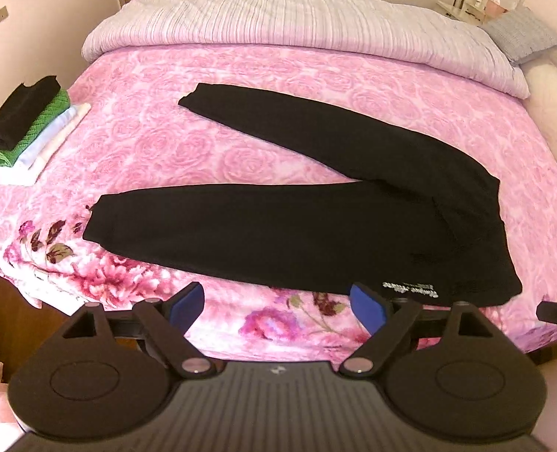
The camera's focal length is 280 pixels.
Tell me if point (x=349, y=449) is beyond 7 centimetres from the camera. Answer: nope
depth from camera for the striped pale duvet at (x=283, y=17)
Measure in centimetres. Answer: ~79.8 centimetres
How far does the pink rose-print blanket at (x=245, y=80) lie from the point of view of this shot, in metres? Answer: ~0.738 metres
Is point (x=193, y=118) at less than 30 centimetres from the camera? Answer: nope
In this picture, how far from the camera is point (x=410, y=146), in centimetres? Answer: ~61.1 centimetres
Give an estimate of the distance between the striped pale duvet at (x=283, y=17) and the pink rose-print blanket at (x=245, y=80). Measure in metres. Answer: ~0.348 metres
